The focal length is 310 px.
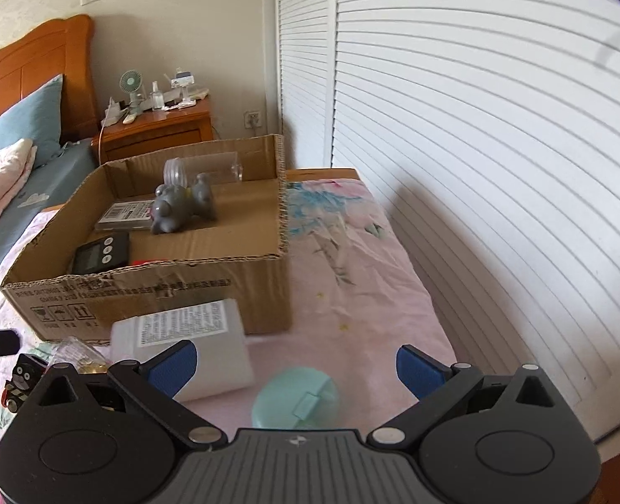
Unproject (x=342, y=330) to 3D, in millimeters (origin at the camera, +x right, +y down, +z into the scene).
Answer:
(25, 60, 232)

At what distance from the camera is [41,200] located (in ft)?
2.082

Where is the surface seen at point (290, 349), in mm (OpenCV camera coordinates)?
(-14, 71, 220)

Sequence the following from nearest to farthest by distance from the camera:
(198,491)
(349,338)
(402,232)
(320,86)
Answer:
(198,491), (349,338), (402,232), (320,86)

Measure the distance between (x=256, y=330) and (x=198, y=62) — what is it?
1420mm

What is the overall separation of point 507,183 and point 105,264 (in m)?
0.426

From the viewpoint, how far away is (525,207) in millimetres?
270

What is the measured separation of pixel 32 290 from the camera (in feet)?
0.547

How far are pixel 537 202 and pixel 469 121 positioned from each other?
13.3 cm

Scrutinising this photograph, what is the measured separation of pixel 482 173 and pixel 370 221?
6.00 inches

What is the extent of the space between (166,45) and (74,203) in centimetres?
123.6

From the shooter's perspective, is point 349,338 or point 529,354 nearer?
point 349,338

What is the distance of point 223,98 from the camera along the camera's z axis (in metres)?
1.332

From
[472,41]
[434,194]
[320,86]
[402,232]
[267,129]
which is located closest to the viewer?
[472,41]

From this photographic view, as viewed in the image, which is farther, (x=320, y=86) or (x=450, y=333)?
(x=320, y=86)

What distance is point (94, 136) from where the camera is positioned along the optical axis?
93.1cm

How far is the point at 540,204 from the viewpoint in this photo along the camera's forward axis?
0.816 ft

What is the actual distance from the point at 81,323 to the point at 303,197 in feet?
0.933

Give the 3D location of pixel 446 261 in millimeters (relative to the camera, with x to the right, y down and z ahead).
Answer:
(200, 11, 427)

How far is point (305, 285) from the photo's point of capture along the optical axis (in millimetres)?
271

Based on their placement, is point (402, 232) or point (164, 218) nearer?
point (164, 218)

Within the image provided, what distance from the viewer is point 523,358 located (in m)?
0.289

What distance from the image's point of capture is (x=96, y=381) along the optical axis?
6.7cm
